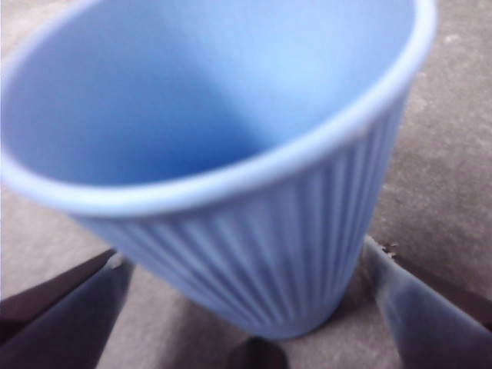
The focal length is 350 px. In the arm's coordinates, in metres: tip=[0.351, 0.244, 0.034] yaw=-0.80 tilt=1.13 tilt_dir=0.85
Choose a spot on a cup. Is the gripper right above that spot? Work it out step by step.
Cup: at (216, 136)
Where the gripper would land: (258, 272)
Error right in the picture ~ -0.008 m
Error up in the picture ~ 0.030 m
Picture right, in the arm's axes = (cos(yaw), sin(yaw)) = (cos(-0.80), sin(-0.80)) = (0.697, -0.717)
Picture up, in the arm's axes = (-sin(yaw), cos(yaw)) = (0.717, 0.697)
Move = error right * picture right + error up * picture up = -0.008 * (0.697, -0.717) + 0.030 * (0.717, 0.697) = (0.016, 0.027) m
Goal = tip + move = (0.351, 0.244) + (0.016, 0.027) = (0.367, 0.271) m
Length of the move = sqrt(0.016**2 + 0.027**2) = 0.031 m
Lined up (within 0.02 m)? 0.031 >= 0.02, so no
